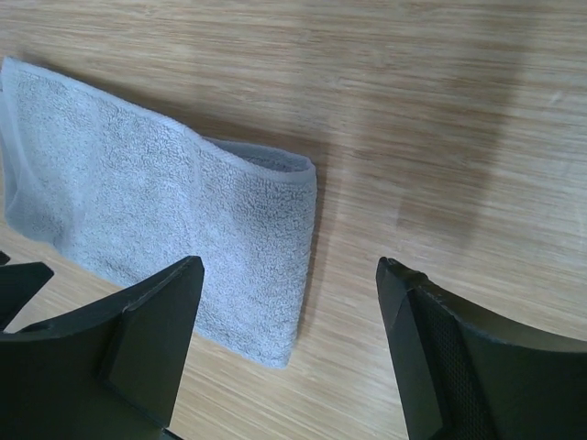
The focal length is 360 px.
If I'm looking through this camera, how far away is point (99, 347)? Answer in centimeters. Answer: Its depth is about 7.1 cm.
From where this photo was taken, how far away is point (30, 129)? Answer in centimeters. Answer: Looks like 24.2 cm.
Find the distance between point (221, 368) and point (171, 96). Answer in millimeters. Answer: The distance is about 209 mm.
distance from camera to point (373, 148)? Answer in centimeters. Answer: About 15.6 cm from the camera.
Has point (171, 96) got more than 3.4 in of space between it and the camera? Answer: Yes.
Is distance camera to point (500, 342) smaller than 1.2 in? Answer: No.
